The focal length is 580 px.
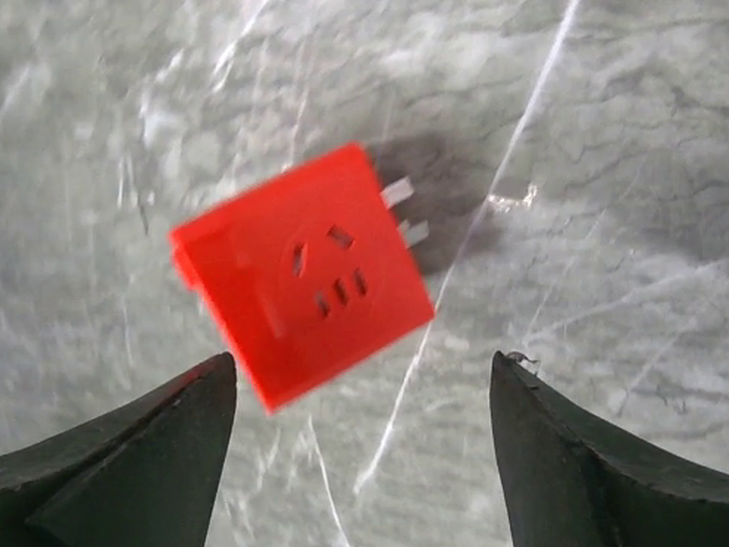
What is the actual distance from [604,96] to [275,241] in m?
0.103

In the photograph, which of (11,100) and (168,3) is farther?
(11,100)

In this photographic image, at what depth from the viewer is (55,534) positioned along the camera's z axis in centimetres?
6.9

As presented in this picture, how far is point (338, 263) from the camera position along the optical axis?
6.48 inches

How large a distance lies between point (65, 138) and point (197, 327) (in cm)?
10.7

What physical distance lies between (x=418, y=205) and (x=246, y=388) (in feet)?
0.474

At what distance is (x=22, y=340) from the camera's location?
377 millimetres

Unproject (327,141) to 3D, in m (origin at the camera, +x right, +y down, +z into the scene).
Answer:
(-0.013, -0.048, 0.213)

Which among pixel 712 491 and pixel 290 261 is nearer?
pixel 712 491

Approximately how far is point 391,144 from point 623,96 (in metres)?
0.075

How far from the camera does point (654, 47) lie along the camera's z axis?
0.508 feet

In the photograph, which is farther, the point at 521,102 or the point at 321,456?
the point at 321,456

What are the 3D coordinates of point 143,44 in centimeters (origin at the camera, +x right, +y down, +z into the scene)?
(-8.7, -9.0, 23.2)

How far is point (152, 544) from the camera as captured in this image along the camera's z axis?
0.097m

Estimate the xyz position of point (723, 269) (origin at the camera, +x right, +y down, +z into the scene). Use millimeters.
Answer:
(108, -1, 169)

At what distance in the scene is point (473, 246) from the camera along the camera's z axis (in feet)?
0.669

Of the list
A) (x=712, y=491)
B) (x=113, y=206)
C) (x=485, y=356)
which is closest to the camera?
(x=712, y=491)

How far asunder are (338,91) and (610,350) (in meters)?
0.130

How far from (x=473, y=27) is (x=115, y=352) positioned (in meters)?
0.266

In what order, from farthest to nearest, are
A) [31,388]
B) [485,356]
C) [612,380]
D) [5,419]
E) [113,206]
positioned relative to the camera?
1. [5,419]
2. [31,388]
3. [113,206]
4. [485,356]
5. [612,380]

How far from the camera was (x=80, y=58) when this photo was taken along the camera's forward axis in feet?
0.819

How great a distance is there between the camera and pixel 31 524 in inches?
2.55

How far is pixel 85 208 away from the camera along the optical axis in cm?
29.0
